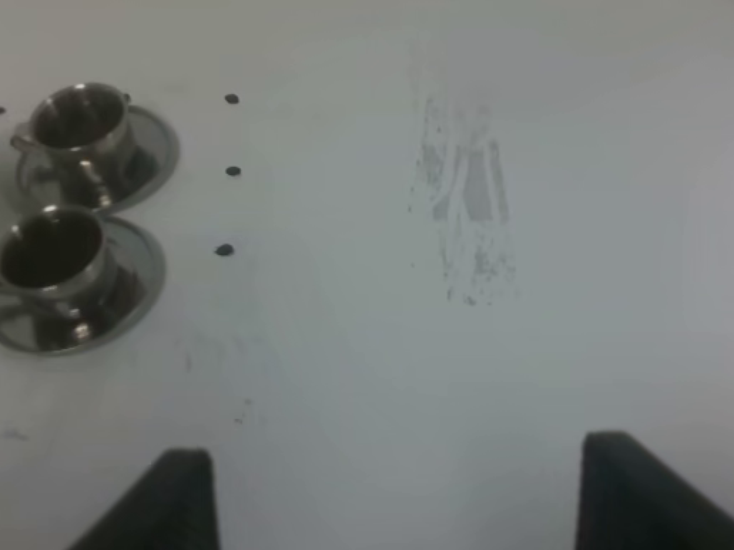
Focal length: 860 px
Query: camera to point <81, 452> distance pls
a. 1335 millimetres
b. 410 millimetres
c. 740 millimetres
d. 227 millimetres
Result: b. 410 millimetres
Query: camera to the teacups near <49, 260> distance pls
a. 250 millimetres
b. 452 millimetres
Result: b. 452 millimetres
Query: camera to point <626, 384> distance pls
a. 160 millimetres
b. 256 millimetres
c. 655 millimetres
d. 410 millimetres
Result: d. 410 millimetres
Query: camera to point <215, 354> distance pls
a. 731 millimetres
b. 439 millimetres
c. 2031 millimetres
d. 1219 millimetres
Result: b. 439 millimetres
Query: camera to point <639, 213> distance pls
a. 474 millimetres
b. 280 millimetres
Result: a. 474 millimetres
